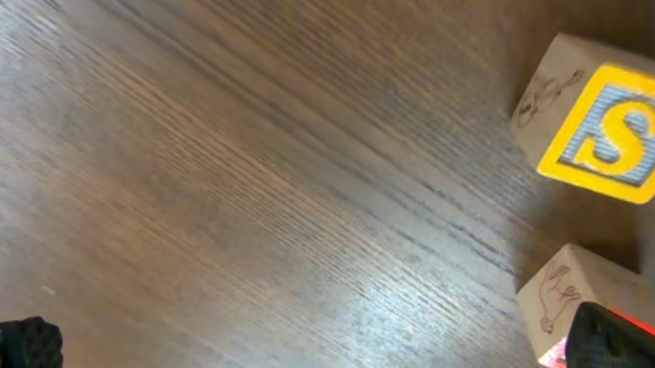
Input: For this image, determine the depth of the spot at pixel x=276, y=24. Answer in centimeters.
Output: Estimated at 14.3 cm.
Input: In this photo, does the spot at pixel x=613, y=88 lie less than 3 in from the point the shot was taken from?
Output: No
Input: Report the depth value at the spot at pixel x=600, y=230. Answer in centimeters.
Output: Approximately 16.7 cm.
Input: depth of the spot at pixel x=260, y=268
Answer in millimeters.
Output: About 192 mm from the camera.
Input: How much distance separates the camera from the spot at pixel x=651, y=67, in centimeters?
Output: 12.3 cm from the camera.
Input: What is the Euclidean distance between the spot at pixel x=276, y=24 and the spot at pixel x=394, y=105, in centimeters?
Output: About 4.4 cm, straight-line.
